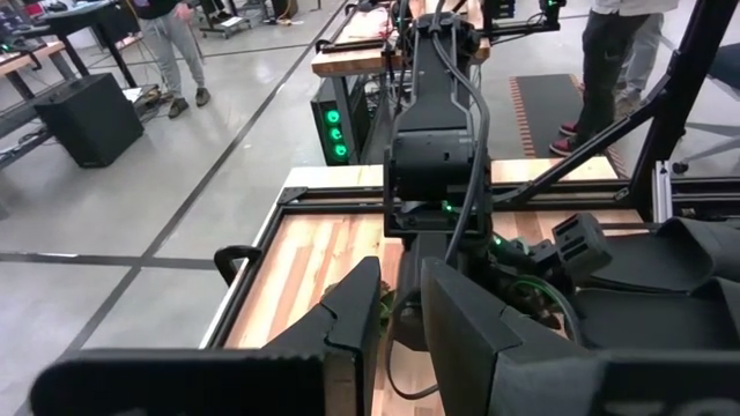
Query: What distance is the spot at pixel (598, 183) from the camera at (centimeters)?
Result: 77 centimeters
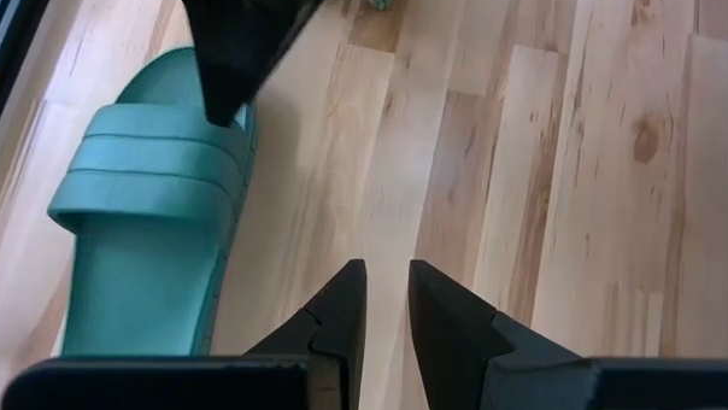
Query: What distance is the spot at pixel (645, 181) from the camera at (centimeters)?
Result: 29 centimeters
